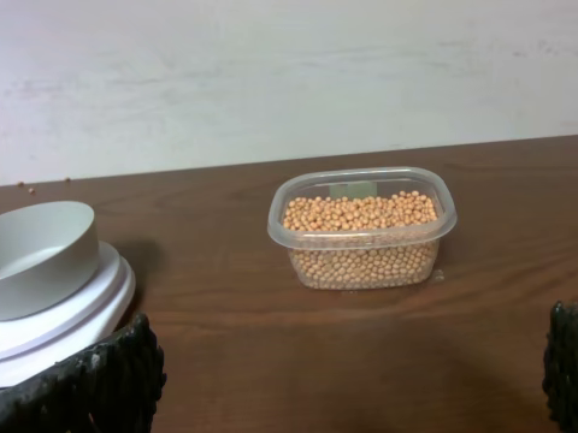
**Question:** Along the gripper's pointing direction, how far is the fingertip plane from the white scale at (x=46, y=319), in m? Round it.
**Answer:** 0.16 metres

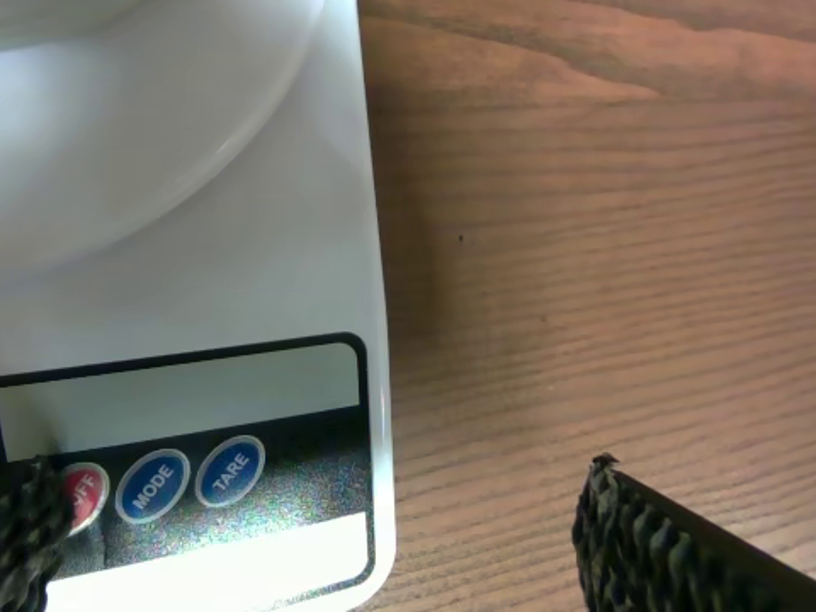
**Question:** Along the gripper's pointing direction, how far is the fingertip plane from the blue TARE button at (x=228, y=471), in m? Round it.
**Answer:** 0.01 metres

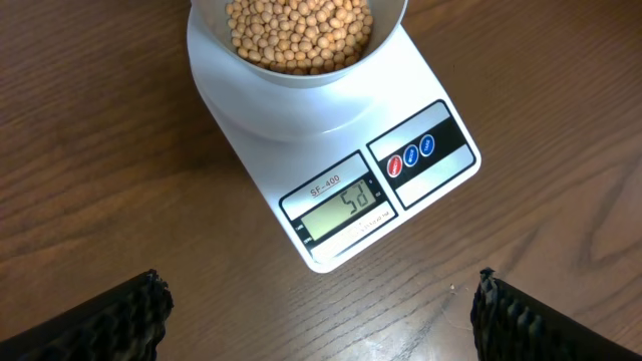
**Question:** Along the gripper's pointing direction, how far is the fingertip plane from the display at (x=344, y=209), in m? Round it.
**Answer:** 0.12 metres

